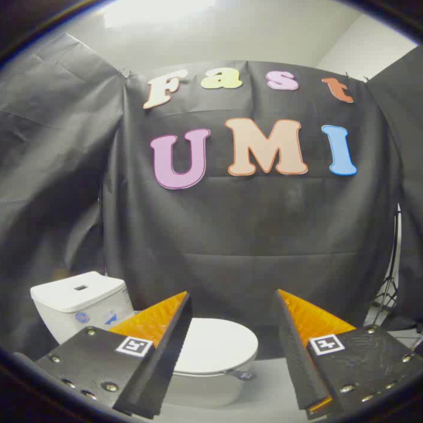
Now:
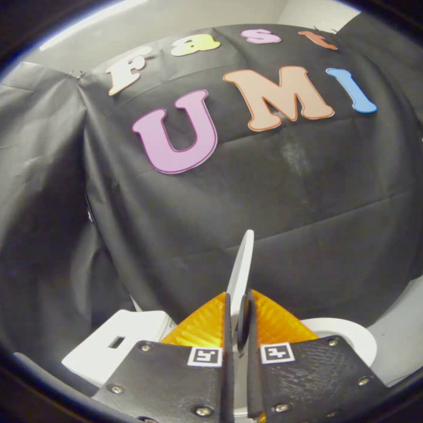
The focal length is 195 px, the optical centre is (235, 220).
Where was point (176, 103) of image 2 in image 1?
[185, 134]
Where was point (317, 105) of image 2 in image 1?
[294, 162]
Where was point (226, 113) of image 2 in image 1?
[218, 153]
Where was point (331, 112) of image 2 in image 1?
[304, 170]
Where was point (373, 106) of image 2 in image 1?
[353, 169]
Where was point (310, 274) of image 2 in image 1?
[239, 293]
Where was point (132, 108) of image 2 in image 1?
[156, 126]
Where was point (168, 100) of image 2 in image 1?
[181, 130]
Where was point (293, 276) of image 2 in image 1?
[225, 290]
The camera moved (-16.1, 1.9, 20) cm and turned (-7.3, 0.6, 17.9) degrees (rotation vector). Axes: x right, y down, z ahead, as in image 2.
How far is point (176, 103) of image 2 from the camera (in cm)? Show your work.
Same point in image 1: (185, 134)
Lens distortion: too large to triangulate
Depth ≈ 58.6 cm
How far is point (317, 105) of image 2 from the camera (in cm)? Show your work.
Same point in image 1: (294, 162)
Lens distortion: too large to triangulate
Depth ≈ 55.3 cm
